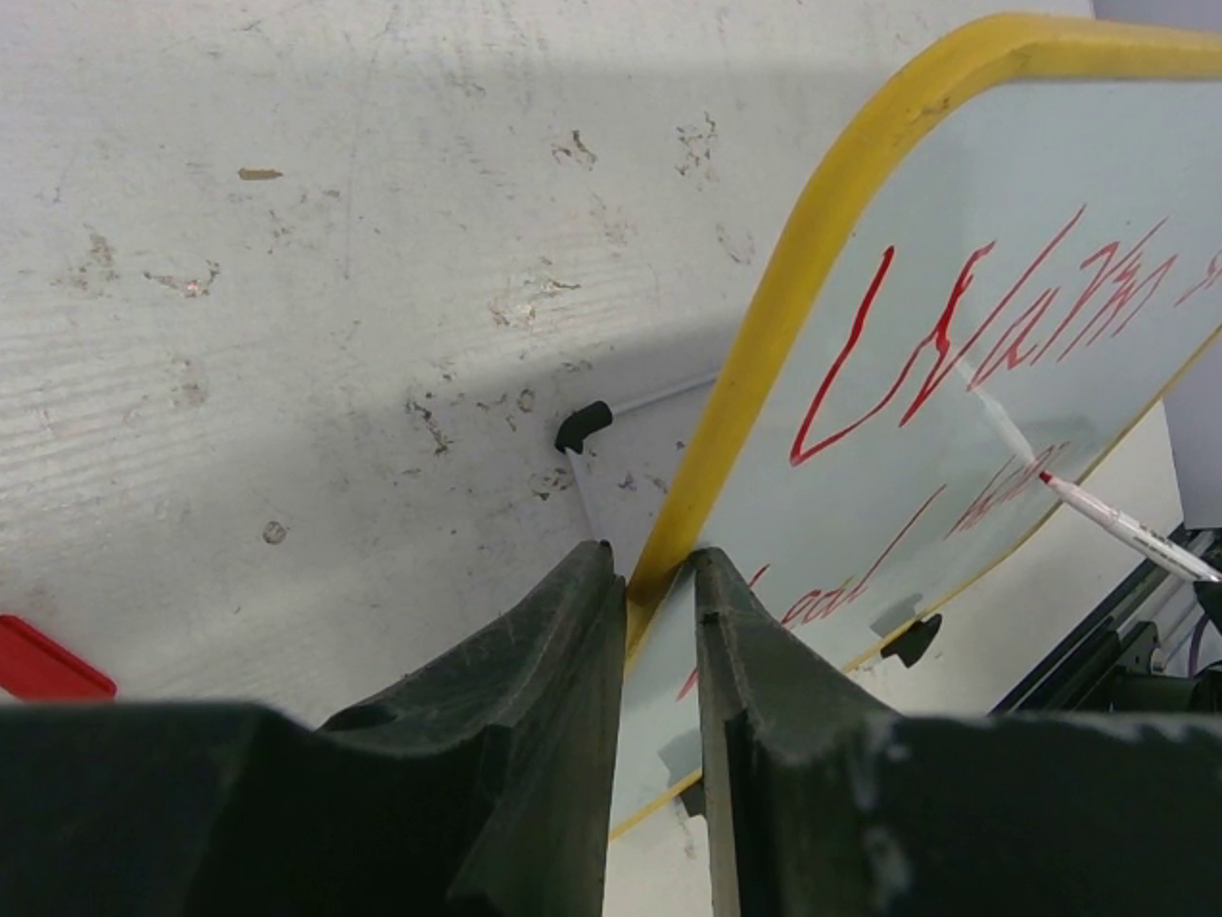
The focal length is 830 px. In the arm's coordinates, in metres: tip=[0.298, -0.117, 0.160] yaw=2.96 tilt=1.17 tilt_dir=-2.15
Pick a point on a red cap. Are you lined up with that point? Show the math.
Red cap: at (23, 655)
Where the gripper would land if lowered straight down: (653, 561)
Error right in the image ~ -0.080 m
Error up in the image ~ -0.024 m
Image right, in the arm's axes = (cos(yaw), sin(yaw)) = (cos(2.96), sin(2.96)) = (-0.984, 0.181)
Image up, in the arm's axes = (-sin(yaw), cos(yaw)) = (-0.181, -0.984)
Move = error right * image right + error up * image up = -0.080 * (-0.984, 0.181) + (-0.024) * (-0.181, -0.984) = (0.083, 0.009) m
Goal = tip + move = (0.298, -0.117) + (0.083, 0.009) = (0.381, -0.108) m
Distance to move = sqrt(0.083**2 + 0.009**2) = 0.083 m
Lined up (within 0.02 m)? 0.083 >= 0.02, so no
